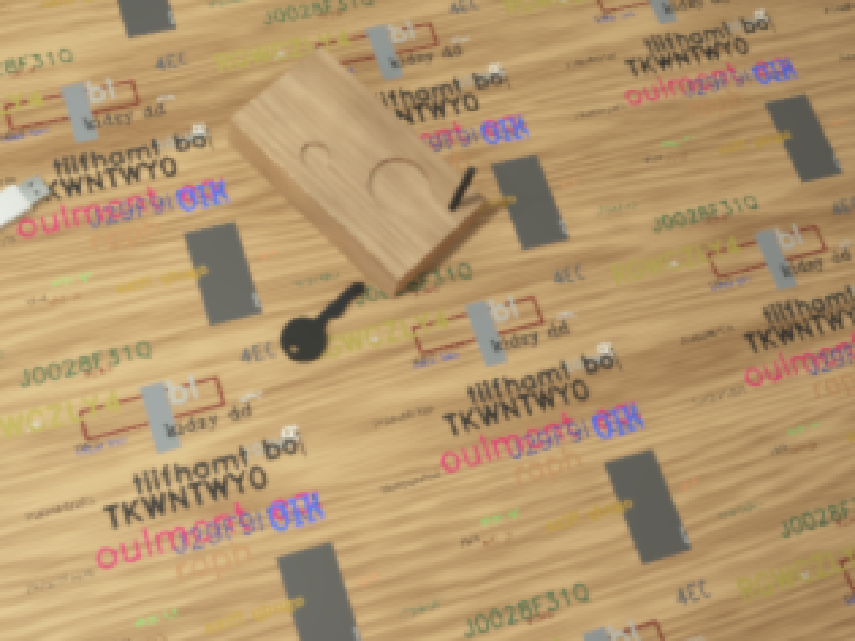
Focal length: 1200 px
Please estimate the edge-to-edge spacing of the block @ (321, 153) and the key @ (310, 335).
0.5 cm
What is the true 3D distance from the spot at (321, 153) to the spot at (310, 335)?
9.0 cm
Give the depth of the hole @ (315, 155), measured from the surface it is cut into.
0.4 cm
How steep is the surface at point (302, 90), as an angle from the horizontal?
0°
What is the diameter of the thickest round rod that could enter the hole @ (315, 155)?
1.5 cm
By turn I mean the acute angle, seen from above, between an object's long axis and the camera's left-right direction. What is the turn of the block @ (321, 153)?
43°
